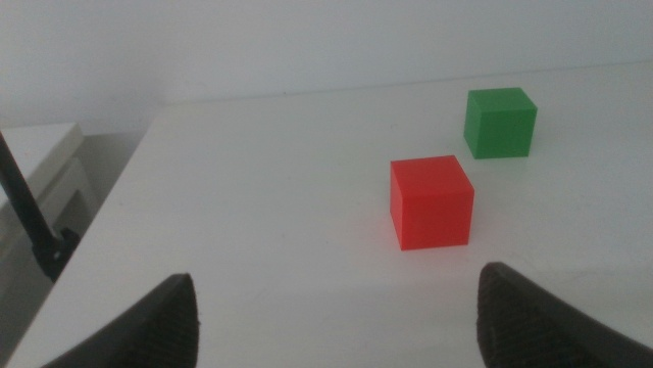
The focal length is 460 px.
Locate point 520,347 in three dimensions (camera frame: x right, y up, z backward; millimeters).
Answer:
(39, -33, -96)

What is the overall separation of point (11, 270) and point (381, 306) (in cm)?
36.5

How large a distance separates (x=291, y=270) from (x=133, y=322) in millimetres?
256

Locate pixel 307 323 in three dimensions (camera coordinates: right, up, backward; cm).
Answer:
(-1.6, -8.9, -30.1)

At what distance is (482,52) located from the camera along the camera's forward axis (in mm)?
610

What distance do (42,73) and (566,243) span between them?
639mm

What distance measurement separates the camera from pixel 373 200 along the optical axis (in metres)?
0.41

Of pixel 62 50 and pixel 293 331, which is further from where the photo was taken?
pixel 62 50

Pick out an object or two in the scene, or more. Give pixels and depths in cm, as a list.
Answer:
- red cube (432,200): 31.6 cm
- green cube (501,122): 42.7 cm

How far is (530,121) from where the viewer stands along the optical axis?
16.74 inches

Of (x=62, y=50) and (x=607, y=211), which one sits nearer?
(x=607, y=211)

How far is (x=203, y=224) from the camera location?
402 mm

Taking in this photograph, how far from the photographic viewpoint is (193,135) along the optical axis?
1.837ft

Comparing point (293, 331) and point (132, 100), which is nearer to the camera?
point (293, 331)

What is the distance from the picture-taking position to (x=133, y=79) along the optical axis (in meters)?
0.61

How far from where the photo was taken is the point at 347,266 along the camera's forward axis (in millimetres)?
342

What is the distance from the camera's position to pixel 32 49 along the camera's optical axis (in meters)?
0.59

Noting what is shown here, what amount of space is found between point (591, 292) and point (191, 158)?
0.40 meters
